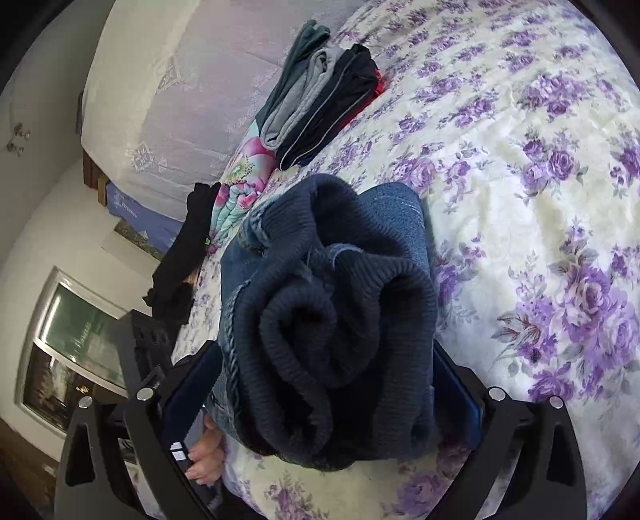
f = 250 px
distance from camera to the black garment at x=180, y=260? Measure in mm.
Roughly 828 millimeters.
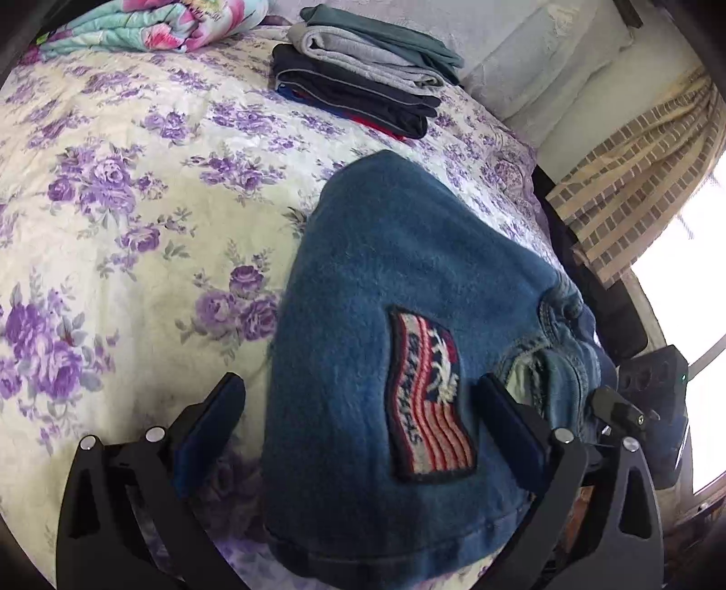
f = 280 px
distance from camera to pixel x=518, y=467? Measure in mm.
Roughly 65 millimeters.
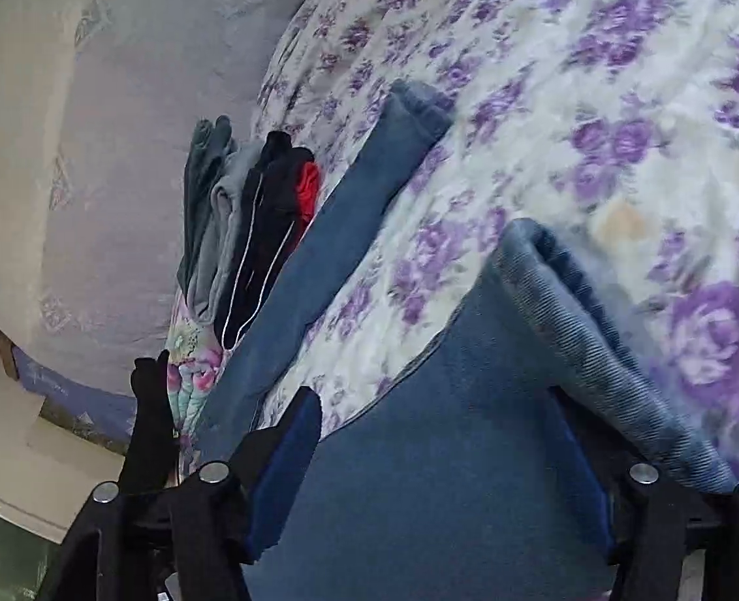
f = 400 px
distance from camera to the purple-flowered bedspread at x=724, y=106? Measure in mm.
Roughly 76 millimeters.
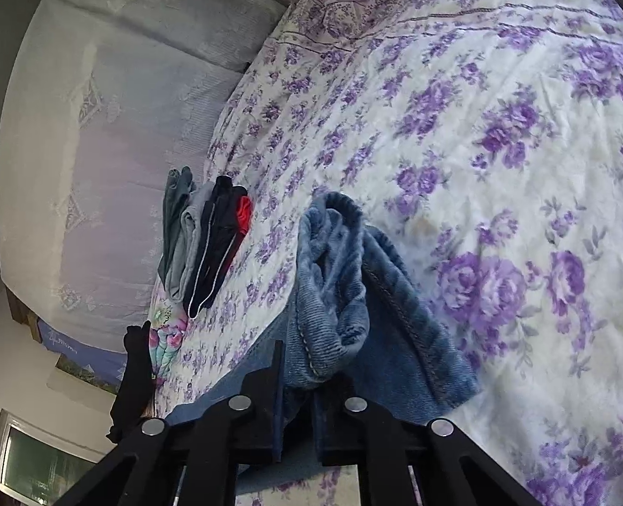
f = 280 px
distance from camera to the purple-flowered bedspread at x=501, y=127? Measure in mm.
Roughly 118 millimeters.
